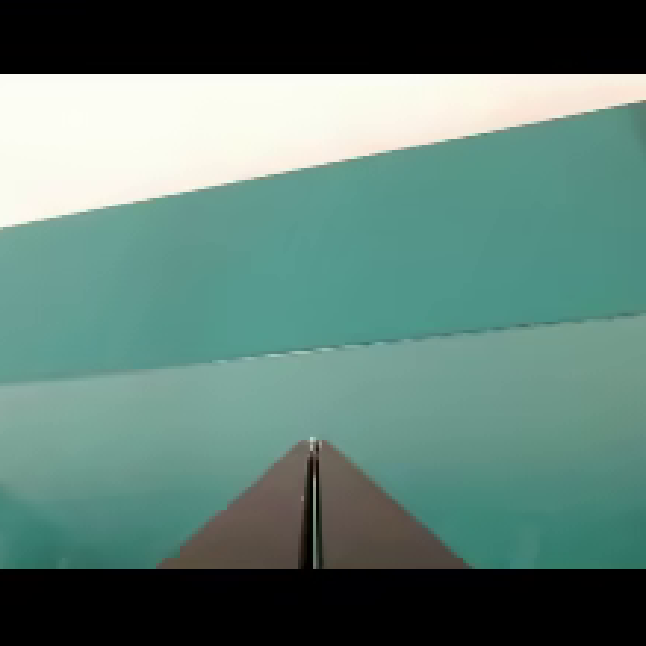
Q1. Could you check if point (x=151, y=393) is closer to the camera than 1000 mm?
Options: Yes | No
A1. Yes

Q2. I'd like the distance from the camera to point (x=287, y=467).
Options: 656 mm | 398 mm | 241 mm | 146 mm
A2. 146 mm

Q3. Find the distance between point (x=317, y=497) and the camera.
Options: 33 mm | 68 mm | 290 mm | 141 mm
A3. 141 mm

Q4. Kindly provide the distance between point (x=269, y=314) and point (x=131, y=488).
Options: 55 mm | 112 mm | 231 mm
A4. 231 mm

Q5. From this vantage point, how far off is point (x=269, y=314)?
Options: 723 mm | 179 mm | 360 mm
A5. 723 mm

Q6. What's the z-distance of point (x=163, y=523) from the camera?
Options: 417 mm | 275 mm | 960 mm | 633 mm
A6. 633 mm

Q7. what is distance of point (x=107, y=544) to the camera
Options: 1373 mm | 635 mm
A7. 635 mm

